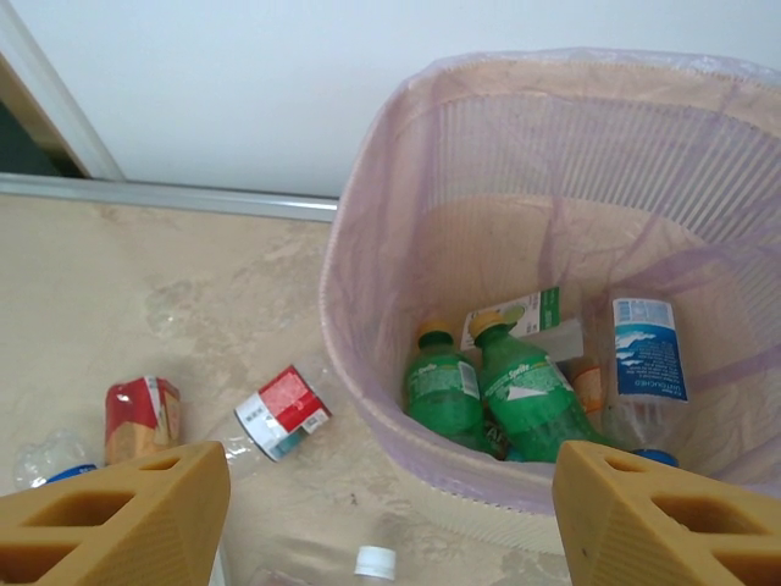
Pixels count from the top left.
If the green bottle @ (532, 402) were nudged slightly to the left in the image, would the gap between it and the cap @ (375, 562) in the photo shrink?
yes
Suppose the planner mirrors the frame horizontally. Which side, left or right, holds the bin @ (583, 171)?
left
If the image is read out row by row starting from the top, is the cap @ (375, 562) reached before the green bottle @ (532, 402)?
no
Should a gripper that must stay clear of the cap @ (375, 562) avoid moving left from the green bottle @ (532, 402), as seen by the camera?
yes
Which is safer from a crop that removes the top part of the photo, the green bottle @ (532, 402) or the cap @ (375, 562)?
the cap
